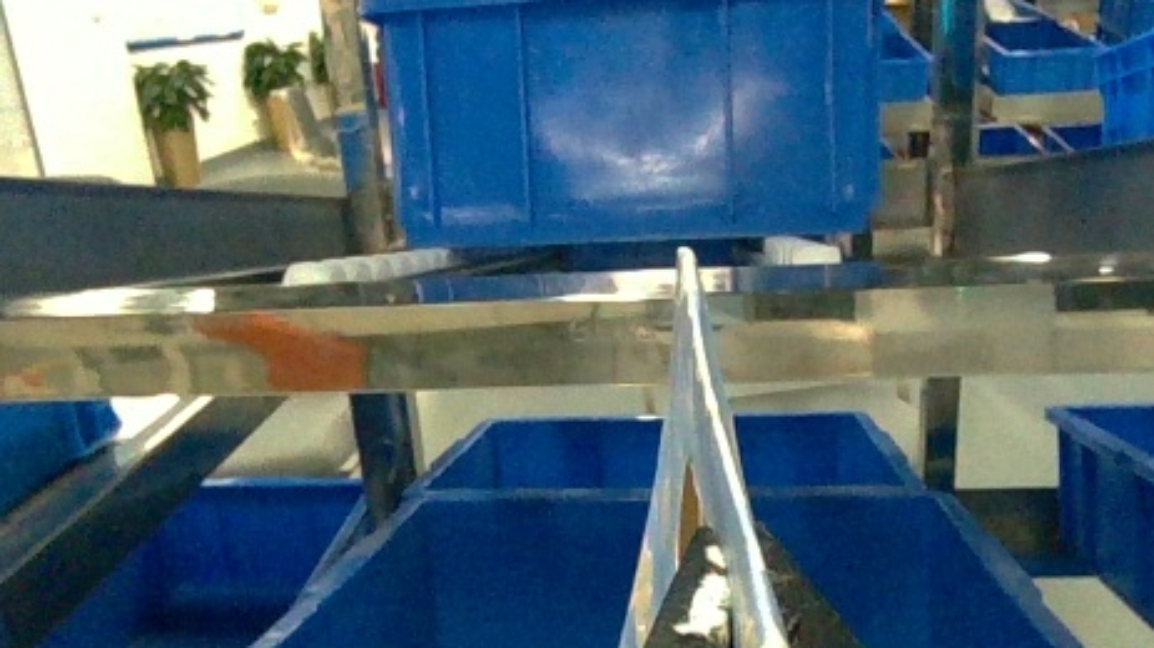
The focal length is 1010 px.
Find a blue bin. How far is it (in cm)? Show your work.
Location: (639, 105)
Endpoints: (391, 116), (877, 97)
Size in the image = sqrt((877 - 391)^2 + (116 - 97)^2) = 486 px
Real size ≈ 32.5 cm
Depth = focal length * real size / size in the image = 1010 * 32.5 / 486 = 67.5 cm
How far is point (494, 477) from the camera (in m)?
1.191
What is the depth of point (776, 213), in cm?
67.4
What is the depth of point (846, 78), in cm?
65.4
